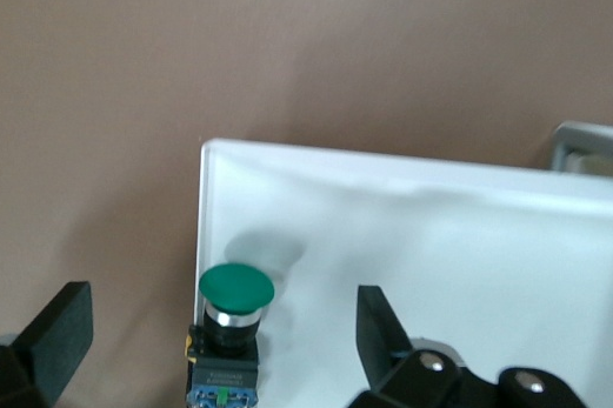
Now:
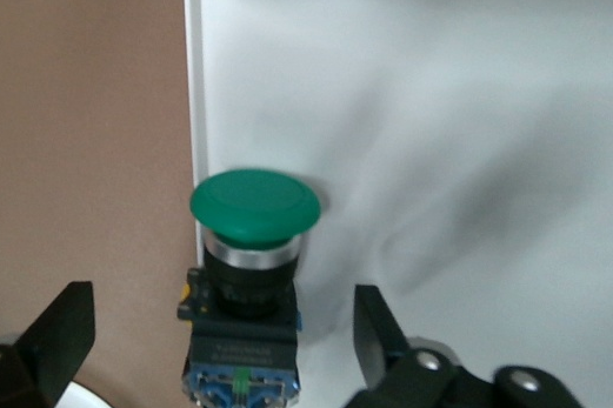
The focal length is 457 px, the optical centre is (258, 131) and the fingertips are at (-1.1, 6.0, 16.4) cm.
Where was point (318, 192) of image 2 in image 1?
[275, 282]
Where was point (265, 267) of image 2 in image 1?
[241, 325]
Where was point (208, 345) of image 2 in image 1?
[205, 373]
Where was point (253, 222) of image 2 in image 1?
[236, 297]
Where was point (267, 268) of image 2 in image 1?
[242, 326]
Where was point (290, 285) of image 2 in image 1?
[254, 337]
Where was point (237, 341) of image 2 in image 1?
[222, 370]
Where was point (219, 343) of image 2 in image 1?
[212, 372]
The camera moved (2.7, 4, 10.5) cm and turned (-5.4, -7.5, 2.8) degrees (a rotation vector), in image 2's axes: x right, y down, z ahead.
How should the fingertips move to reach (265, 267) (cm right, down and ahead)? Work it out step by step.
In image 1: (241, 325)
Lens distortion: small
Without the rotation = (241, 325) rotated by (5.4, 7.5, -2.8) degrees = (309, 276)
Shift in x = 309 - 265 = 44 px
Pixels from centre = 309 - 258 = 51 px
Depth = (focal length × move right - pixels from centre × move ahead) / shift = (457 × 2.7 - 51 × 10.5) / 44 = (1233.9 - 535.5) / 44 = 698.4 / 44 = 15.9 cm
Right of the camera = (x - centre x) × depth / focal length = (265 - 258) × 15.9 / 457 = 0.2 cm
Down from the camera = (y - centre y) × depth / focal length = (267 - 131) × 15.9 / 457 = 4.7 cm
Offset = (right, down, depth) - fingertips = (0.2, 4.7, 15.9) - (-1.1, 6.0, 16.4) = (1.3, -1.3, -0.5) cm
Would the fingertips close on that exact spot? maybe
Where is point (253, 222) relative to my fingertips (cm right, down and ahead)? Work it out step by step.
In image 1: (236, 297)
Lens distortion: small
Without the rotation = (236, 297) rotated by (5.4, 7.5, -2.8) degrees = (303, 250)
Shift in x = 303 - 253 = 50 px
Pixels from centre = 303 - 258 = 45 px
Depth = (focal length × move right - pixels from centre × move ahead) / shift = (457 × 2.7 - 45 × 10.5) / 50 = (1233.9 - 472.5) / 50 = 761.4 / 50 = 15.2 cm
Right of the camera = (x - centre x) × depth / focal length = (253 - 258) × 15.2 / 457 = -0.2 cm
Down from the camera = (y - centre y) × depth / focal length = (222 - 131) × 15.2 / 457 = 3.0 cm
Offset = (right, down, depth) - fingertips = (-0.2, 3.0, 15.2) - (-1.1, 6.0, 16.4) = (0.9, -3.0, -1.2) cm
Would the fingertips close on that exact spot? no
